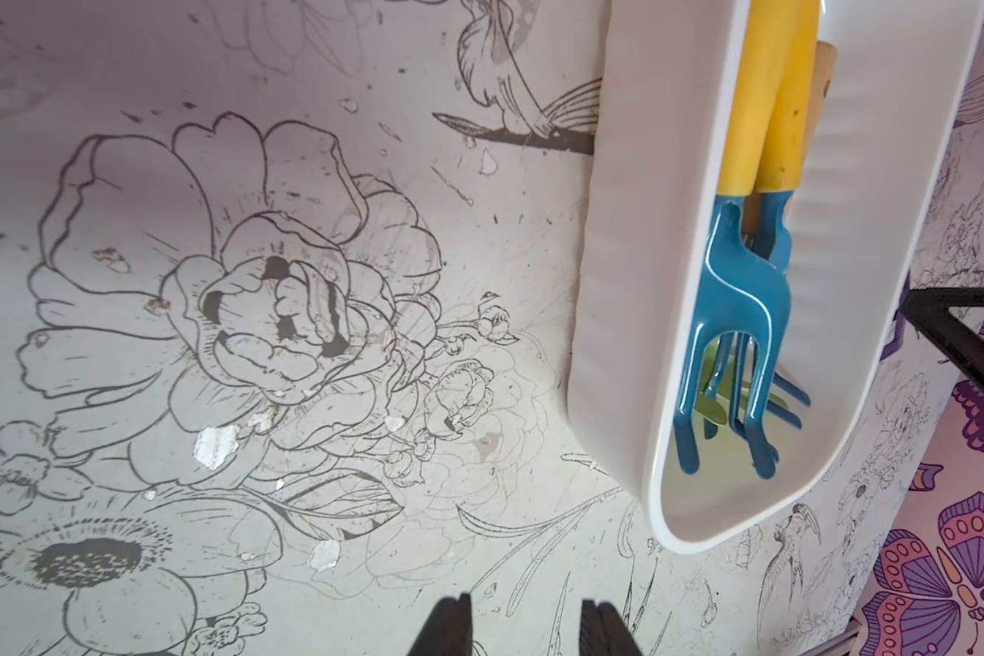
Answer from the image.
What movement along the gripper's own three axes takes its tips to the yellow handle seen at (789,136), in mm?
109 mm right, 70 mm up and 158 mm forward in the hand's frame.
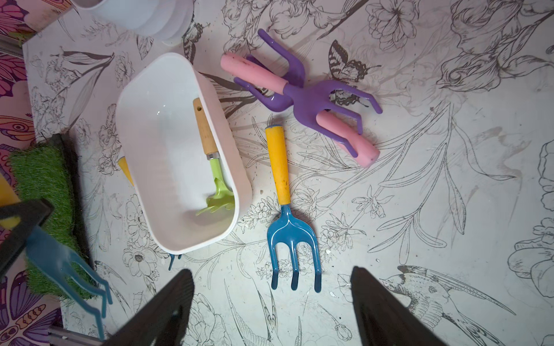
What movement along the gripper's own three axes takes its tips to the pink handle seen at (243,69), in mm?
40 mm left, 84 mm up and 222 mm forward in the hand's frame.
